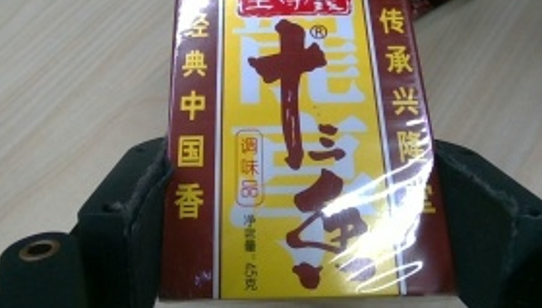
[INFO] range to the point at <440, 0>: 19 cm.
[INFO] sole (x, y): Sole not visible.
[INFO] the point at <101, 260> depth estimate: 6 cm.
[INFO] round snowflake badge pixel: Not in this picture.
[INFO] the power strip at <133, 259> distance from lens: Not visible.
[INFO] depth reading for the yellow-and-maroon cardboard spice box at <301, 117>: 8 cm.
